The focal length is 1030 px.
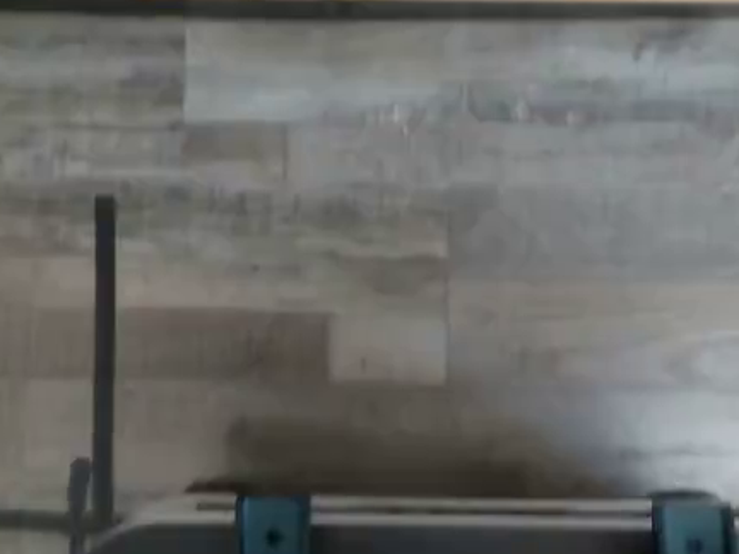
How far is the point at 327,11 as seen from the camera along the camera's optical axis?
94.6 centimetres

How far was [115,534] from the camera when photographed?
0.605 metres

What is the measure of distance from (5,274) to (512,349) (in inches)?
18.47

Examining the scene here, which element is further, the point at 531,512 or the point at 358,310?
the point at 358,310

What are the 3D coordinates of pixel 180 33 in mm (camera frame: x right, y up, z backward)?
(-176, 227, -954)

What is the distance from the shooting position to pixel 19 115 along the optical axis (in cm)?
95.1

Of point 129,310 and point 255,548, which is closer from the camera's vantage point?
point 255,548

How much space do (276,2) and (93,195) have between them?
246mm

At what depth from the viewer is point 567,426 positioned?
92.8cm

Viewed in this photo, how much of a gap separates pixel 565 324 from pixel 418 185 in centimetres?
18.2

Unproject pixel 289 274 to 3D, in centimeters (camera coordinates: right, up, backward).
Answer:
(-7.3, 0.2, -94.0)

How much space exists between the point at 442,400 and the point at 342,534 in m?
0.334

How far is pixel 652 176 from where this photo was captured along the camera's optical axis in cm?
93.8

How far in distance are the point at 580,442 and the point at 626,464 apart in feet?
0.144

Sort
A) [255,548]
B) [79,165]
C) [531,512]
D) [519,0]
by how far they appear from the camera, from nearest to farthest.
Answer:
[255,548] < [531,512] < [519,0] < [79,165]

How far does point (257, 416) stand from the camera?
93.4cm

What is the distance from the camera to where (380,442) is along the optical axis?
930mm

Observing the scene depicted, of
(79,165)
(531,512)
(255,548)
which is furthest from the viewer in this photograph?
(79,165)

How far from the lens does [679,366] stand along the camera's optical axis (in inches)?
36.59

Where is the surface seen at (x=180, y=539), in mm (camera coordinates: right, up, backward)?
(-110, -153, -603)

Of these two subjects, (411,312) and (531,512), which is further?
(411,312)

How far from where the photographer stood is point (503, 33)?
3.110 feet

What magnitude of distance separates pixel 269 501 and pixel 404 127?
458mm
